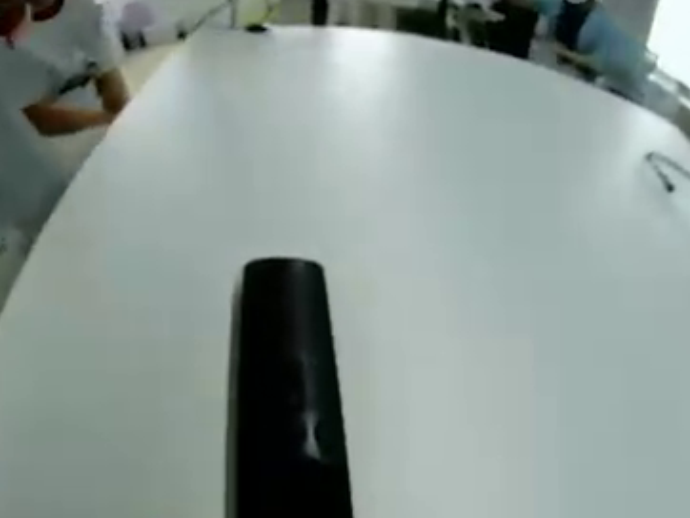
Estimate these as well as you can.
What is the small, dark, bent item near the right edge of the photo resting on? The white table.
In terms of depth, which comes first from the camera: the spot at (290, 414) or point (580, 244)? The spot at (290, 414)
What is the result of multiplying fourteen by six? Fourteen multiplied by six equals eighty-four.
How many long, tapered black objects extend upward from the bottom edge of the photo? One.
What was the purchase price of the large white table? The price of the table cannot be determined from the photo.
